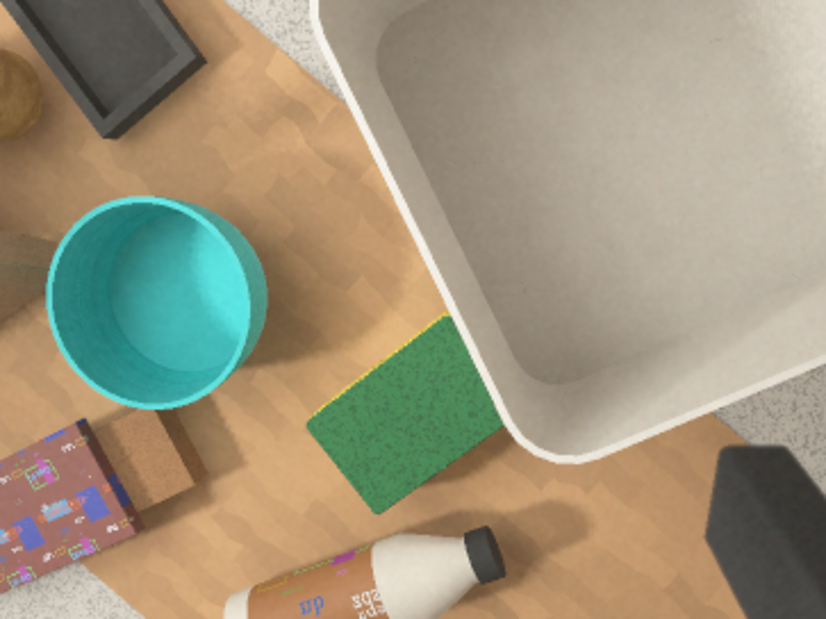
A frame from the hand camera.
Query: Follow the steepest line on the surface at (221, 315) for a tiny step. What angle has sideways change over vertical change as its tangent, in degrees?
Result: 90 degrees
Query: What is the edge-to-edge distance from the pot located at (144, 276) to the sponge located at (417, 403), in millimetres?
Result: 47 mm
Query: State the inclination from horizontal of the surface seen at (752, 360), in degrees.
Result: 90 degrees
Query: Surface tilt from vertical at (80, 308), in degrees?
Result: 6 degrees
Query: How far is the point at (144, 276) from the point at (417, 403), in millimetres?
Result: 179 mm
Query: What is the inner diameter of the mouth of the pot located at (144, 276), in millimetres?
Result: 106 mm
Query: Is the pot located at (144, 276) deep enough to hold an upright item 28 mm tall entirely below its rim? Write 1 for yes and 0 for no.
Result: 1
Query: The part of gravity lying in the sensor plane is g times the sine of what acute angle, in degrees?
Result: 10 degrees
